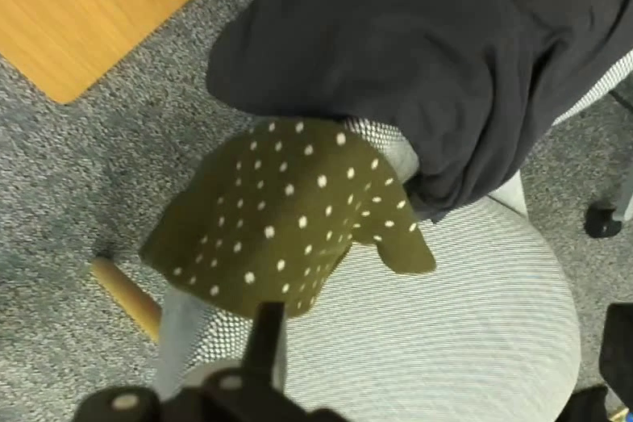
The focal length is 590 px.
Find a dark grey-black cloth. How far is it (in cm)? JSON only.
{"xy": [449, 43], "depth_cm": 24.1}
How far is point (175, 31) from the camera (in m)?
0.956
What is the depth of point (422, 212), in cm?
39.5
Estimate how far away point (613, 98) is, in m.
1.373
